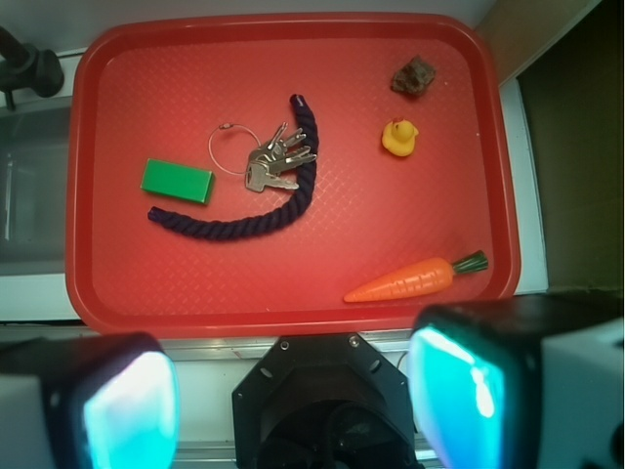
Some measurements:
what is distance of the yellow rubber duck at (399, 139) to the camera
0.29 m.
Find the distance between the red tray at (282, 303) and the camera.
0.29 m.
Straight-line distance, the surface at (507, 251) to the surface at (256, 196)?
0.24 m.
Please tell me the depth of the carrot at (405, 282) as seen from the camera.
0.28 m.
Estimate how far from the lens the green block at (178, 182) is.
0.29 m.
